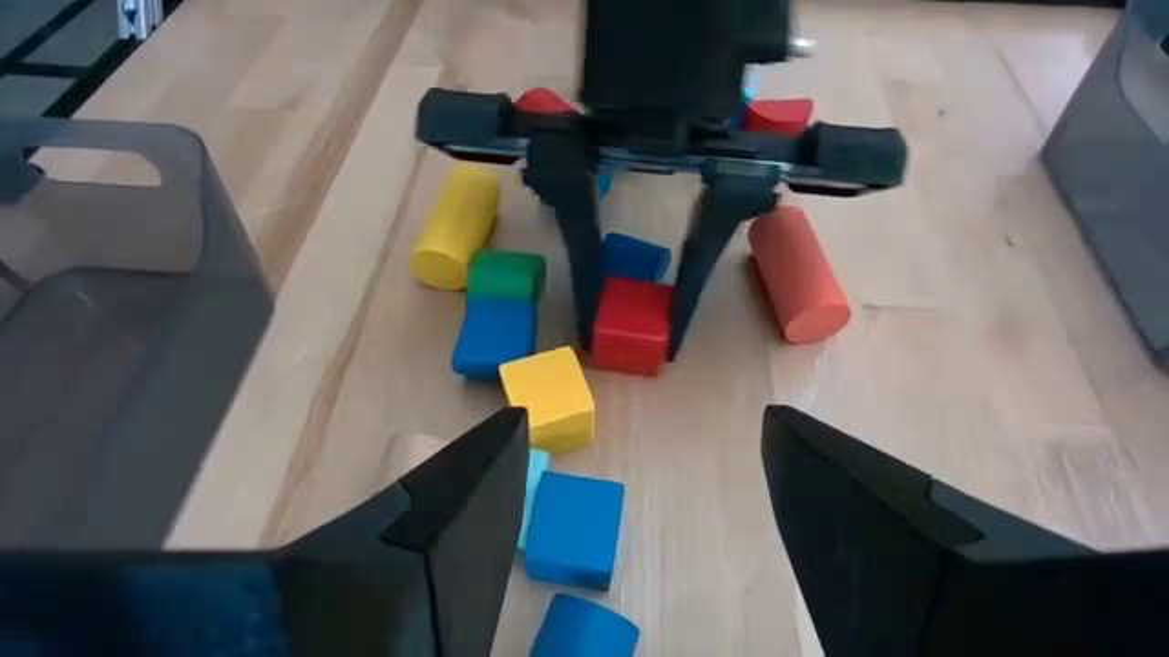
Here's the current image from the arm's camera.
Which is the closer of the two, the yellow cylinder or the red cube at column 631, row 329?
Options: the yellow cylinder | the red cube
the red cube
What depth does the camera see the yellow cube at column 545, row 385 at?
Options: 125 mm | 397 mm | 223 mm
223 mm
I'm curious how wide the red cube at column 631, row 329 is.
Options: 29 mm | 14 mm
29 mm
